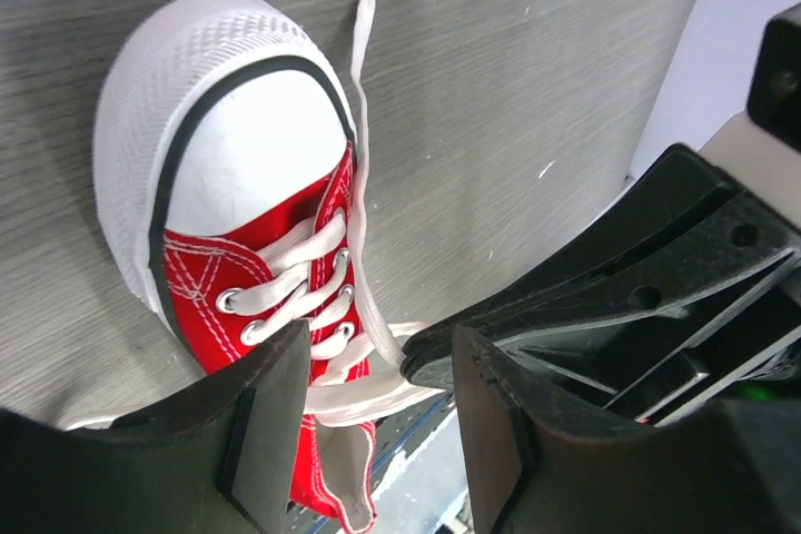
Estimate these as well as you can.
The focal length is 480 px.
the shoe L/R of the gripper - left
TCP advance needed to reach the shoe - 18mm
